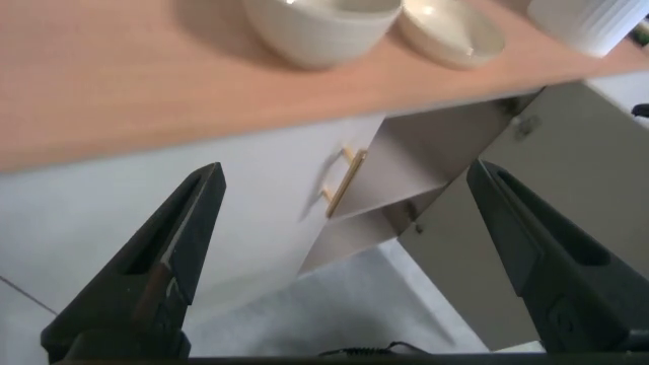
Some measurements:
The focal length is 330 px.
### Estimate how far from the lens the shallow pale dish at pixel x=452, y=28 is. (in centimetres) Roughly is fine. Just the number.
45

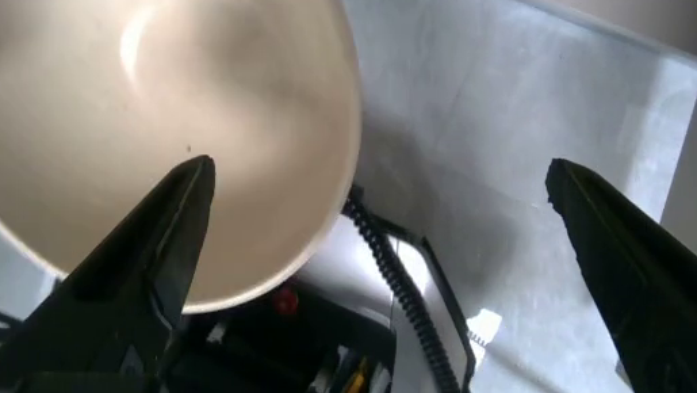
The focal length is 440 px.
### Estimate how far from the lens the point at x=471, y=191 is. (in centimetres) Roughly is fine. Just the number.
70

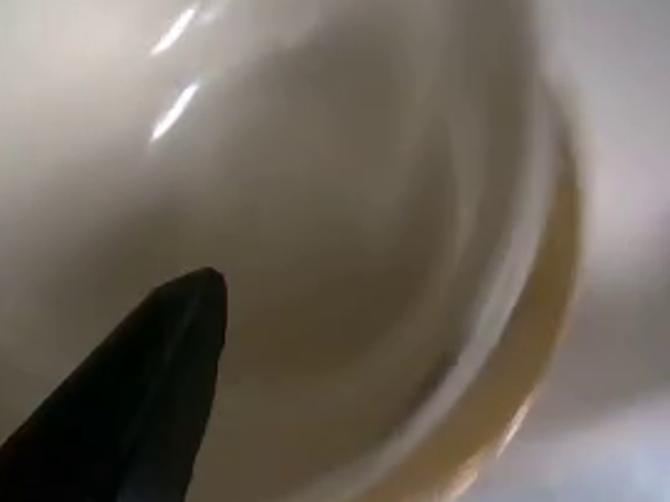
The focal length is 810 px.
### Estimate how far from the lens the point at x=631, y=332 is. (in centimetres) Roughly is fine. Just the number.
19

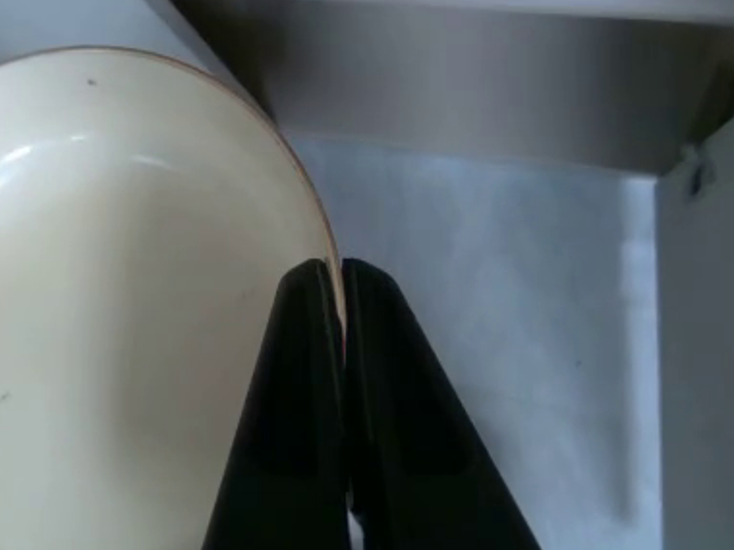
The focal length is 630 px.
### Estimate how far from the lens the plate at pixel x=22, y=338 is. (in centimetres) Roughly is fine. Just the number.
16

